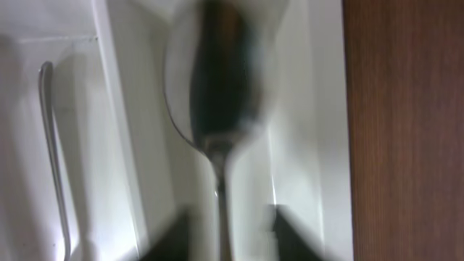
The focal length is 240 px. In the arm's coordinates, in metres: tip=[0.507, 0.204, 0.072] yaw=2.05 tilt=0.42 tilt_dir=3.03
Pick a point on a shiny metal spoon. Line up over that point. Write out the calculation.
Shiny metal spoon: at (212, 58)
Spot straight below the gripper: (204, 169)
Gap right in the picture ~ -0.009 m (measured in the arm's xy plane; from this camera angle, the point appears right of the landing spot)
Gap up in the picture ~ 0.058 m
Picture right, in the arm's axes = (cos(yaw), sin(yaw)) = (cos(2.05), sin(2.05)) = (-0.461, 0.887)
Picture up, in the arm's axes = (-sin(yaw), cos(yaw)) = (-0.887, -0.461)
Move = gap right * picture right + gap up * picture up = -0.009 * (-0.461, 0.887) + 0.058 * (-0.887, -0.461) = (-0.047, -0.035) m
Target = tip + move = (0.507, 0.204) + (-0.047, -0.035) = (0.460, 0.169) m
Length of the move = sqrt((-0.047)**2 + (-0.035)**2) = 0.059 m
Lined up already (within 0.02 m)? 0.059 >= 0.02, so no
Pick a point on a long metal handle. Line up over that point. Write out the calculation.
Long metal handle: at (46, 72)
Spot straight below the gripper: (204, 169)
Gap right in the picture ~ -0.097 m
Gap up in the picture ~ 0.064 m
Picture right, in the arm's axes = (cos(yaw), sin(yaw)) = (cos(2.05), sin(2.05)) = (-0.461, 0.887)
Picture up, in the arm's axes = (-sin(yaw), cos(yaw)) = (-0.887, -0.461)
Move = gap right * picture right + gap up * picture up = -0.097 * (-0.461, 0.887) + 0.064 * (-0.887, -0.461) = (-0.012, -0.116) m
Target = tip + move = (0.507, 0.204) + (-0.012, -0.116) = (0.495, 0.088) m
Length of the move = sqrt((-0.012)**2 + (-0.116)**2) = 0.117 m
Lined up already (within 0.02 m)? 0.117 >= 0.02, so no
